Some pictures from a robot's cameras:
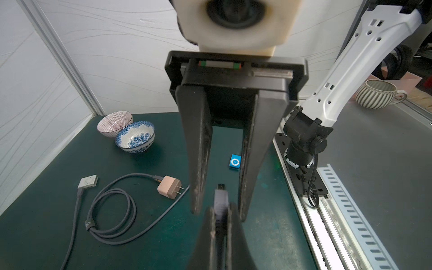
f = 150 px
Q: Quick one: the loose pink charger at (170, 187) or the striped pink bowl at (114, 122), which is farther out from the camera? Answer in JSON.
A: {"result": "striped pink bowl"}
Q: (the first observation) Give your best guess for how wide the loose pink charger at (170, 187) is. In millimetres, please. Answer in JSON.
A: {"result_mm": 53}
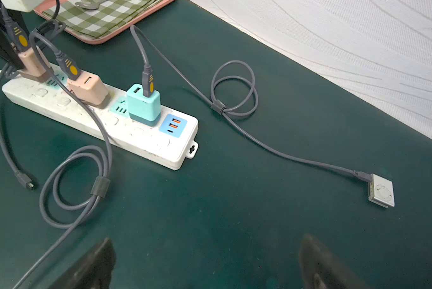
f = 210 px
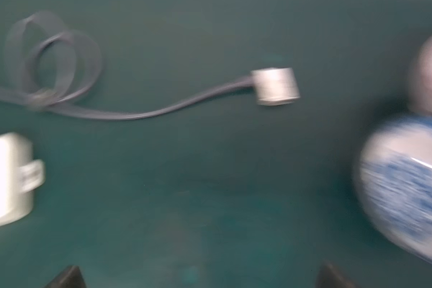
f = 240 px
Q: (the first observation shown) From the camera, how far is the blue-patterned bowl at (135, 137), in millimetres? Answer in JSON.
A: {"result_mm": 520}
